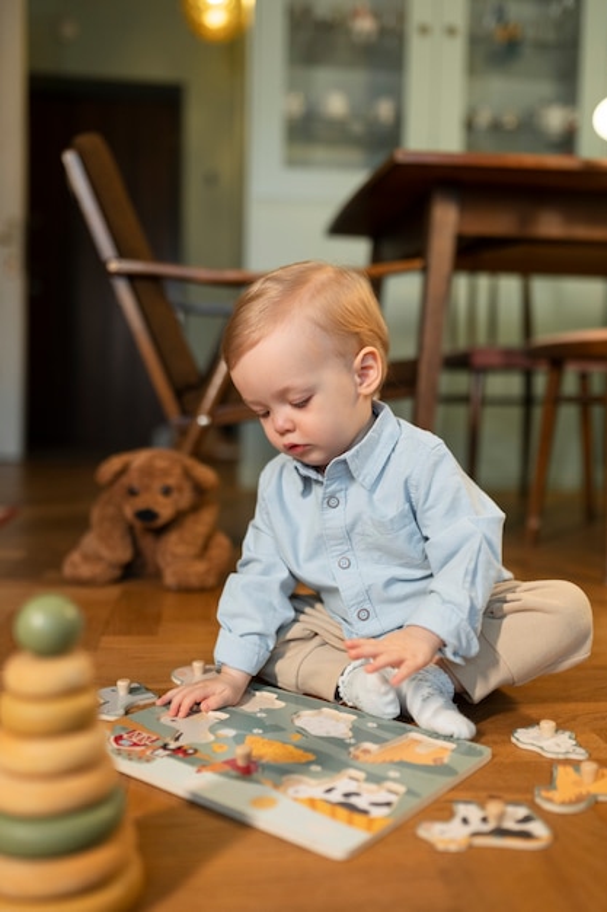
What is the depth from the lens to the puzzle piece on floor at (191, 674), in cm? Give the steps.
Opposite edges: (170, 679), (215, 665)
Real span across the line of sight ≈ 6.0 cm
Span in the image = √((215 − 170)² + (679 − 665)²) = 47 px
Focal length ≈ 900 px
Distance = focal length × real span ÷ span in the image = 900 × 6.0 ÷ 47 = 114.9 cm
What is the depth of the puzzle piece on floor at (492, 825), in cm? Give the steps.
Opposite edges: (416, 831), (549, 828)
Real span across the line of sight ≈ 10.9 cm
Span in the image = √((549 − 416)² + (831 − 828)²) = 133 px
Distance = focal length × real span ÷ span in the image = 900 × 10.9 ÷ 133 = 73.8 cm
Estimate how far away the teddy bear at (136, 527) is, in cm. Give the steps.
Opposite edges: (64, 560), (232, 559)
Real span across the line of sight ≈ 33.6 cm
Span in the image = √((232 − 64)² + (560 − 559)²) = 168 px
Distance = focal length × real span ÷ span in the image = 900 × 33.6 ÷ 168 = 180.0 cm
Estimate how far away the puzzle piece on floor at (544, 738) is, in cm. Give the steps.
Opposite edges: (514, 730), (588, 757)
Real span across the line of sight ≈ 8.3 cm
Span in the image = √((588 − 514)² + (757 − 730)²) = 79 px
Distance = focal length × real span ÷ span in the image = 900 × 8.3 ÷ 79 = 94.6 cm
